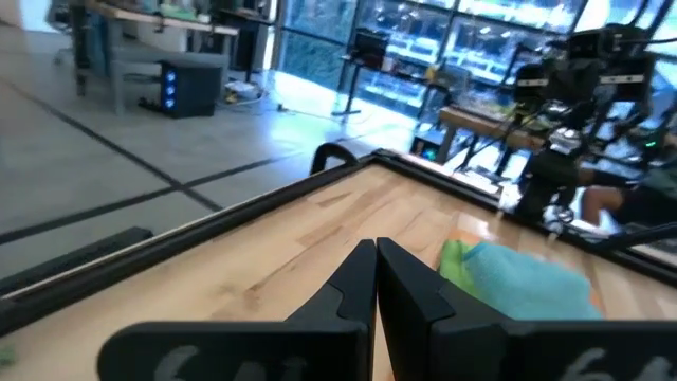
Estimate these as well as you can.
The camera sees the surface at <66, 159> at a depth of 7.0 ft.
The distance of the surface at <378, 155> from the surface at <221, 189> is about 5.4 ft.
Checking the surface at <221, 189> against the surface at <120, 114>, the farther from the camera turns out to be the surface at <120, 114>.
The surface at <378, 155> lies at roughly 2.8 ft from the camera.
